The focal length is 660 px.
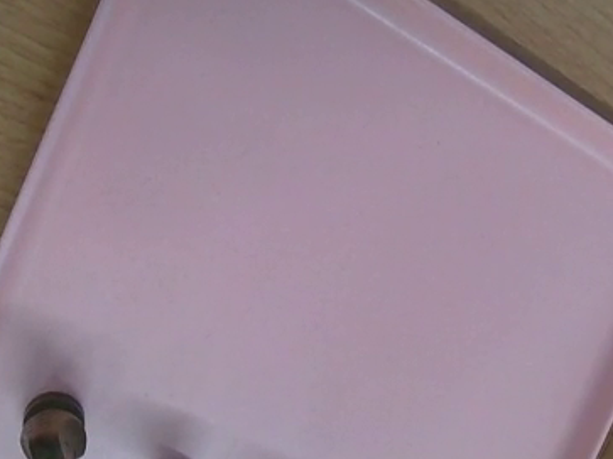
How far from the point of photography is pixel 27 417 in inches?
7.17

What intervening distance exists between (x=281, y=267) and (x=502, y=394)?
3.94 inches

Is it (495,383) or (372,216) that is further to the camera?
(495,383)

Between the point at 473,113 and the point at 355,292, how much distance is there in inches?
2.81

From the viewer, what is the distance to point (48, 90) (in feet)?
0.60

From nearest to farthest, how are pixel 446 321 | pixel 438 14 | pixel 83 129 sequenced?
pixel 83 129, pixel 438 14, pixel 446 321

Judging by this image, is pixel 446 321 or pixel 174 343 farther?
pixel 446 321

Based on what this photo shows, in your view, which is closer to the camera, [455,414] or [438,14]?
[438,14]

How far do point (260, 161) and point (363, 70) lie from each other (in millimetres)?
43

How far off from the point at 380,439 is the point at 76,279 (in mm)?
115

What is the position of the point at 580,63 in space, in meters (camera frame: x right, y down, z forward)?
(0.097, -0.059, 0.237)

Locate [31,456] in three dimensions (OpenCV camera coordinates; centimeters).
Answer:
(-6.8, 5.6, 16.0)

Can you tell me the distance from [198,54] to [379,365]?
0.11m

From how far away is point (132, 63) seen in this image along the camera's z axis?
18.7cm

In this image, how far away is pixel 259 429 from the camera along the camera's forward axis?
0.21m

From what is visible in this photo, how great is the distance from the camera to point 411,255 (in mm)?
222

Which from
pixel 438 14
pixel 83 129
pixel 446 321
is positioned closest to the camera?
pixel 83 129

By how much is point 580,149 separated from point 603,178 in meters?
0.02

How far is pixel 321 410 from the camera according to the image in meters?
0.22

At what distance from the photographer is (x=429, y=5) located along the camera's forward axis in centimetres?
20.4

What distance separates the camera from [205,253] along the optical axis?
199mm

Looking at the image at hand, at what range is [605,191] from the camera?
244 millimetres

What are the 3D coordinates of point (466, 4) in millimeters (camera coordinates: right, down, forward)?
(52, -73, 221)
